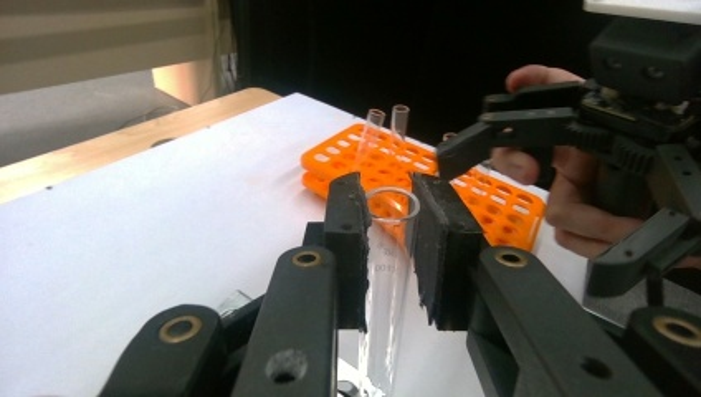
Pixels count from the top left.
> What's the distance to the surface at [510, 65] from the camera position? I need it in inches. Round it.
Its depth is about 37 inches.
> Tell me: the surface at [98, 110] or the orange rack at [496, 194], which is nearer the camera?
The orange rack at [496, 194] sits closer.
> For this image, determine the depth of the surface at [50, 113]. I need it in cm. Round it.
172 centimetres, roughly.
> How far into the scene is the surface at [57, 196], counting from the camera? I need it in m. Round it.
That's 0.36 metres.
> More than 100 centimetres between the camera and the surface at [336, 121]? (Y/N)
N
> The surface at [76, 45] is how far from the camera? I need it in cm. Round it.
Somewhere near 130 centimetres.
